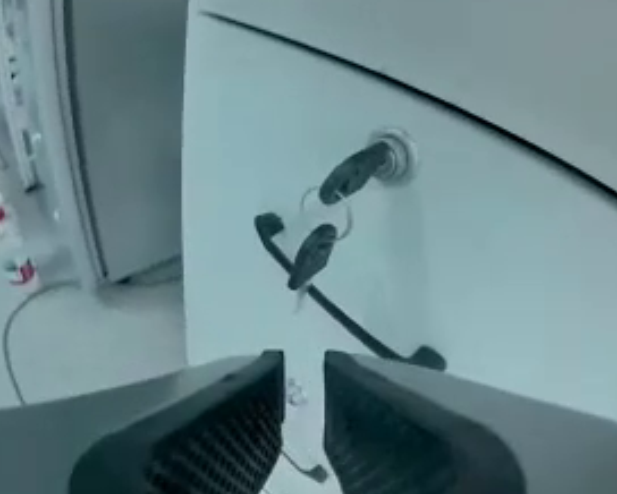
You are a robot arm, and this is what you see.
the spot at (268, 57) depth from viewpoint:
14 centimeters
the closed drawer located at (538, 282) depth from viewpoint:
9 centimeters
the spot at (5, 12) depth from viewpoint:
54 centimeters
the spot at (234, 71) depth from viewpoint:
16 centimeters
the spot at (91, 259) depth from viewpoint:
64 centimeters
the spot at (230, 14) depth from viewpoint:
14 centimeters
